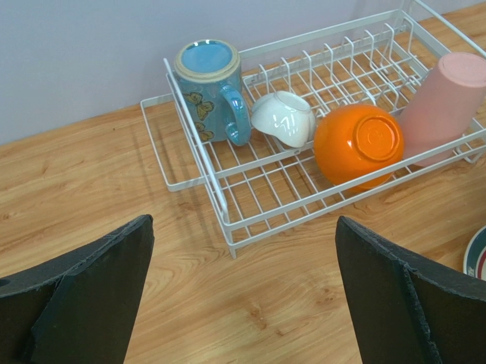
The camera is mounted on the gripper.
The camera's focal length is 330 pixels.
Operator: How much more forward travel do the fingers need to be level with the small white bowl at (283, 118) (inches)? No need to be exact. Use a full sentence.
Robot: Counting only the direction the gripper points, the small white bowl at (283, 118) is ahead of the jaw tips by 10 in.
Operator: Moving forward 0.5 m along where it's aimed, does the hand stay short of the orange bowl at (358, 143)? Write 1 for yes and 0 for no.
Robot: 0
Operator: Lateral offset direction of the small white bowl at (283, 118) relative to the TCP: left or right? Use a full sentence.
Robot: The side of the gripper that the small white bowl at (283, 118) is on is the right.
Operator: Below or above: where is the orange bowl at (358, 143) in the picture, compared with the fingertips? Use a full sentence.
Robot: The orange bowl at (358, 143) appears above the fingertips in the picture.
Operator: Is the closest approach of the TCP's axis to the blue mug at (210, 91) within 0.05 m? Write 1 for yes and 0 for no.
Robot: 0
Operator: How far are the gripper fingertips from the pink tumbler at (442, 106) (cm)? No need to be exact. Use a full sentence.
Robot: Measured at the fingertips, my distance to the pink tumbler at (442, 106) is 34 cm.
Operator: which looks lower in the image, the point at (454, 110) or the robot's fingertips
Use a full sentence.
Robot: In the image, the robot's fingertips appear lower than the point at (454, 110).
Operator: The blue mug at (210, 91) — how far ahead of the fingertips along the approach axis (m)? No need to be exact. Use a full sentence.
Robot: The axial distance from the jaws to the blue mug at (210, 91) is 0.27 m.
